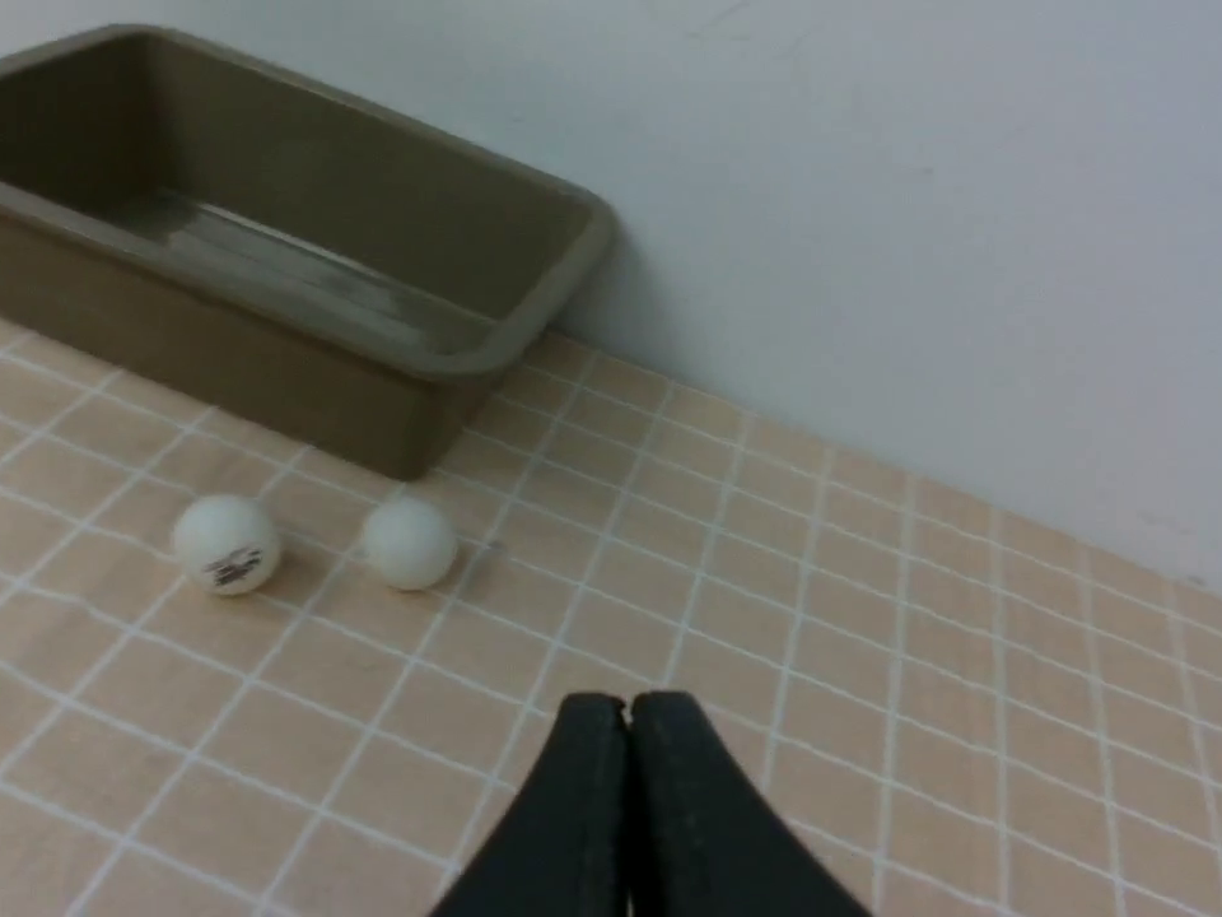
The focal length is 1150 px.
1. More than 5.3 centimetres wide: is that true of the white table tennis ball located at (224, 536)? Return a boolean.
False
